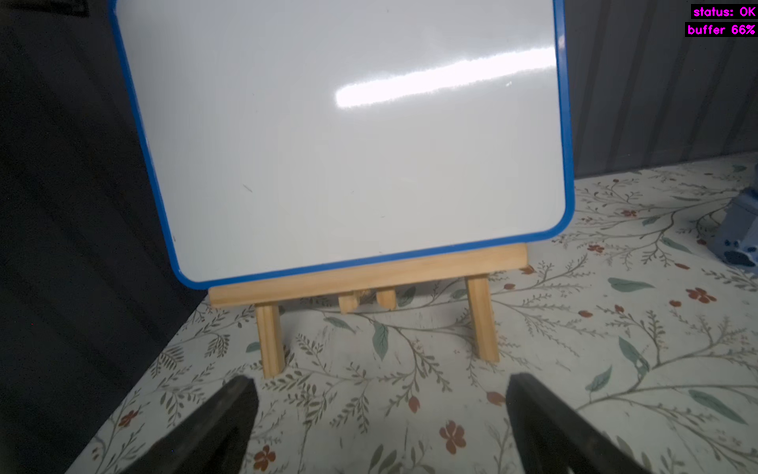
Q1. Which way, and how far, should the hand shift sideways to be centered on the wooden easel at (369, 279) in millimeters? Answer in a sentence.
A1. It comes to 6 millimetres to the left.

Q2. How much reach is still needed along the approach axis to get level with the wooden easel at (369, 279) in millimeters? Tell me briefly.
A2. Roughly 89 millimetres.

